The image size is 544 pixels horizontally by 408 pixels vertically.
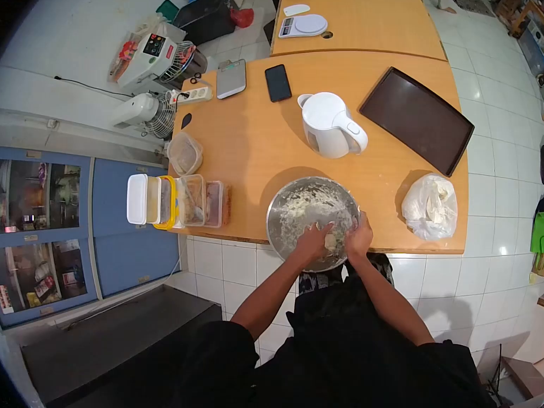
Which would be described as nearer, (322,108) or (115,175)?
(322,108)

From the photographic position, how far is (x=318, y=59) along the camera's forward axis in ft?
2.218

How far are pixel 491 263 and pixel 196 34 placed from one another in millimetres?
3187

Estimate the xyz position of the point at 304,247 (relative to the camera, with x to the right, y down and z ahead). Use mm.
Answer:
(82, 109, 537)

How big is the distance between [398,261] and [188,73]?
1969 mm

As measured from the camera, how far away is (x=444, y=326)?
3.370 feet

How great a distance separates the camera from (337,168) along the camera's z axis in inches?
25.98

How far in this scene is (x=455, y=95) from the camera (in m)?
0.498

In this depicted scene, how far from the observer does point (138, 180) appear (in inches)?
22.75

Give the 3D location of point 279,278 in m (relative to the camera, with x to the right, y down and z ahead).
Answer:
(0.016, 0.169, 0.472)

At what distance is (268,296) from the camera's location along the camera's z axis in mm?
446

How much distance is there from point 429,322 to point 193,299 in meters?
1.960

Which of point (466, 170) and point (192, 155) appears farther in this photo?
point (192, 155)

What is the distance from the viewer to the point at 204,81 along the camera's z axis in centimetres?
84.3

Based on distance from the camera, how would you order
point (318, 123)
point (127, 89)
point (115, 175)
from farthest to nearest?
point (115, 175) → point (127, 89) → point (318, 123)

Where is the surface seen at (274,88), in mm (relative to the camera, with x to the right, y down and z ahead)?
(-1, -423, 722)

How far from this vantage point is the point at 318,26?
25.19 inches

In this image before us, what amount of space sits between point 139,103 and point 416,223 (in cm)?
150.2

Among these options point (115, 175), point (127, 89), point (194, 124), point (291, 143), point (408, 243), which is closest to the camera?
point (408, 243)

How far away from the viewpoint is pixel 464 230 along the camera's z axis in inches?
19.67

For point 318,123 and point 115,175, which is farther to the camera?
point 115,175

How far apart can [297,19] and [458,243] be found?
3.496 feet

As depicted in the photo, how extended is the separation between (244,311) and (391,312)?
0.308 m
